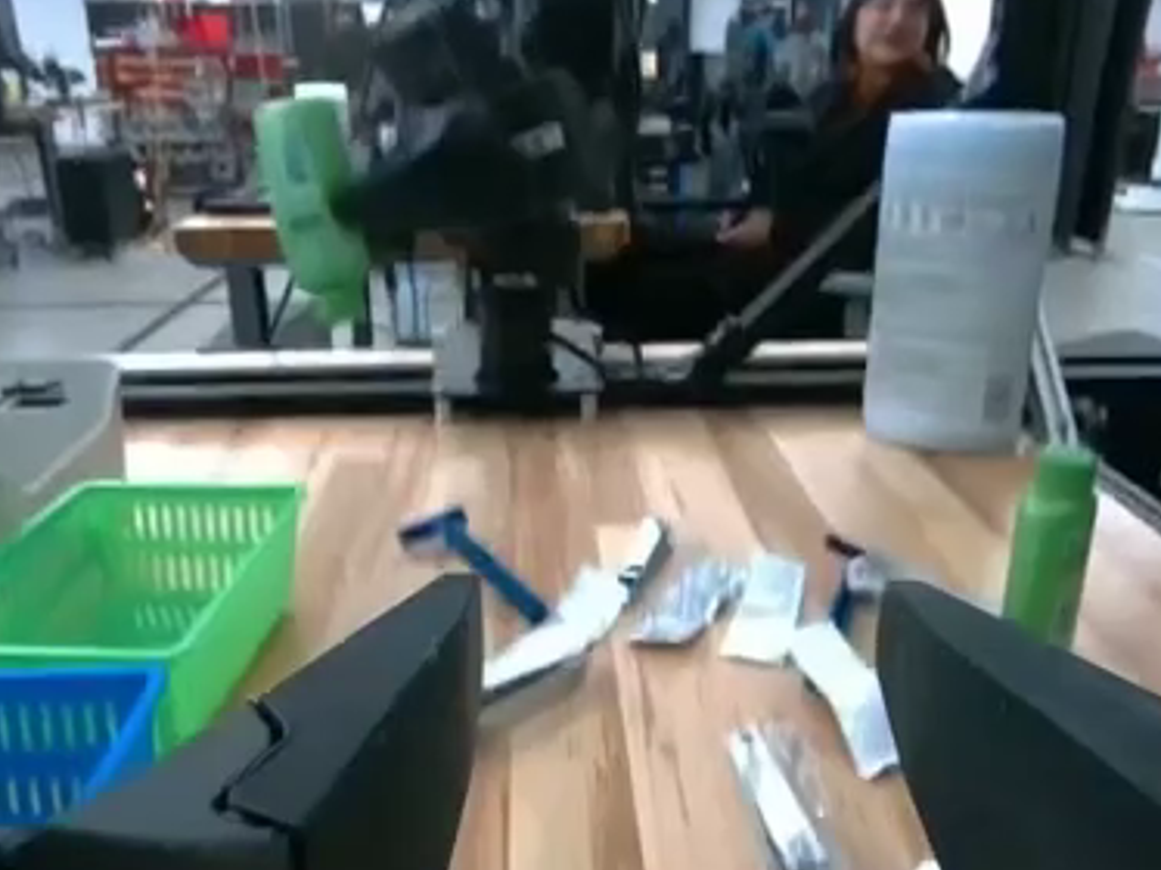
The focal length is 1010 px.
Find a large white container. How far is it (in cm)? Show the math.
Pixel: (970, 160)
Edge pixels: (877, 268), (1041, 288)
Size in the image = √((1041 - 877)² + (288 - 268)²) = 165 px
Physical size ≈ 10.3 cm
Depth = focal length · physical size / size in the image = 1010 · 10.3 / 165 = 63.0 cm
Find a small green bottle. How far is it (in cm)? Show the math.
Pixel: (1060, 504)
Edge pixels: (1012, 535), (1088, 550)
Size in the image = √((1088 - 1012)² + (550 - 535)²) = 77 px
Physical size ≈ 3.0 cm
Depth = focal length · physical size / size in the image = 1010 · 3.0 / 77 = 39.4 cm
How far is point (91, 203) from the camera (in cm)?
446.5
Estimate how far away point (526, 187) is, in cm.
47.1
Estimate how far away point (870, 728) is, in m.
0.382
